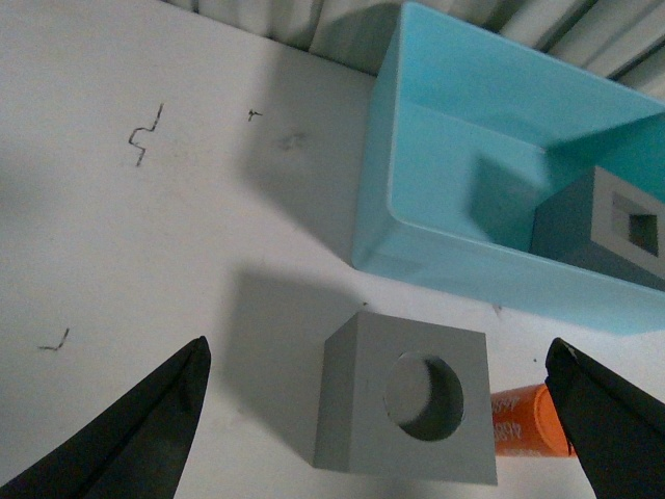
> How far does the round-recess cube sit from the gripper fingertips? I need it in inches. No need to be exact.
6 inches
